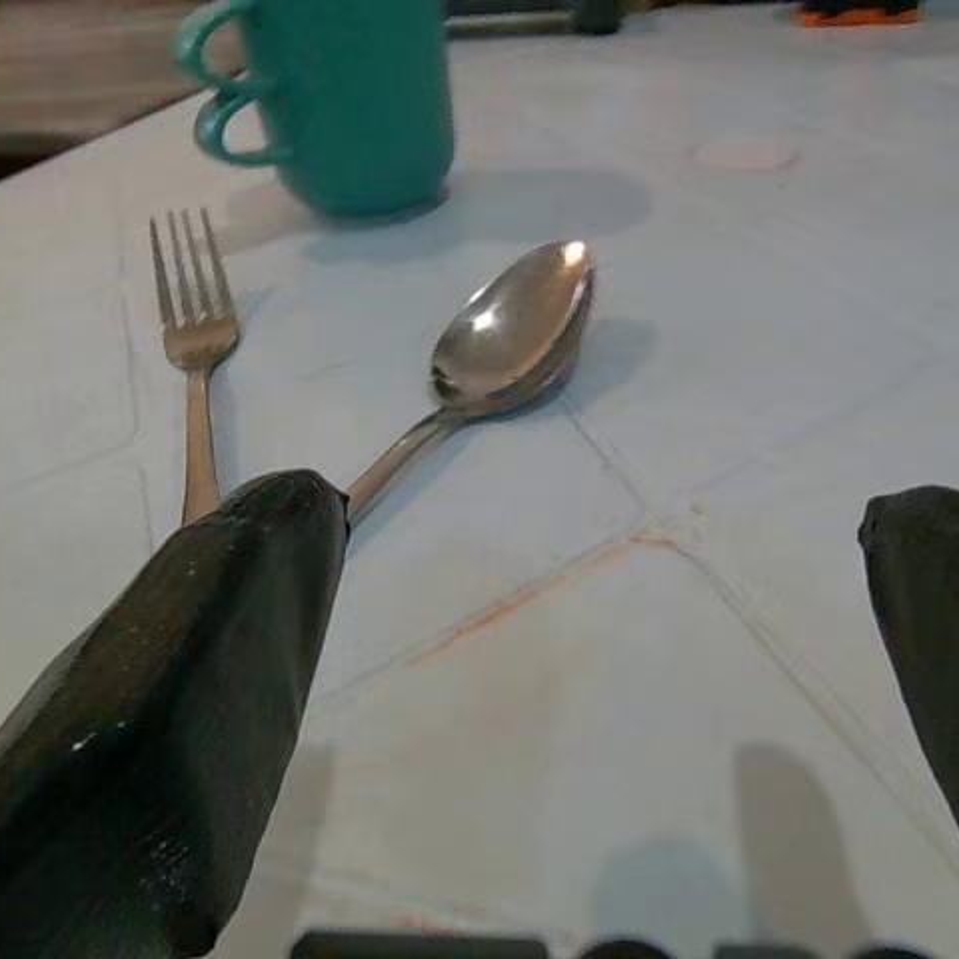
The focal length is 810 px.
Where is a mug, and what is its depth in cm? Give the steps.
Position in the image: (346, 80)
Endpoints: (200, 108), (450, 108)
Size in pixels = 450 - 200 = 250 px
Real size ≈ 9.4 cm
Distance = focal length × real size / size in pixels = 810 × 9.4 / 250 = 30.5 cm
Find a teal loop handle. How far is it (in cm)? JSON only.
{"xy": [218, 110], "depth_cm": 28.7}
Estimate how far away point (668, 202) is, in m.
0.349
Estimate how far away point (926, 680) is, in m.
0.087
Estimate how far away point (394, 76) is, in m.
0.297
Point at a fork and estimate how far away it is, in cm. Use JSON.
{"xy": [200, 338], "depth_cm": 26.3}
